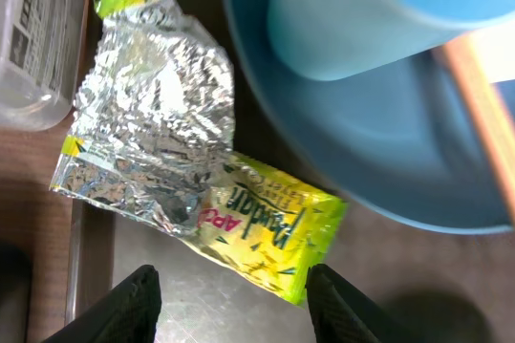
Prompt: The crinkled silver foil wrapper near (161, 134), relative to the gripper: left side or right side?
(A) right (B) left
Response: B

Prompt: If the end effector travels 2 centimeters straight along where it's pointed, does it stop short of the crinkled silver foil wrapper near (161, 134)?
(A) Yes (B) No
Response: A

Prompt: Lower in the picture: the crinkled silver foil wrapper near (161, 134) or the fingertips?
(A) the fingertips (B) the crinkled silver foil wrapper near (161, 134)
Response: A

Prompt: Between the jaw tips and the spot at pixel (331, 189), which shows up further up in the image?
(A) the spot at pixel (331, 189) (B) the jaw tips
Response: A

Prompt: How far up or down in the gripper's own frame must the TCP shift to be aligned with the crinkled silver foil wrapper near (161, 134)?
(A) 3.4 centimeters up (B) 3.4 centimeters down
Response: A

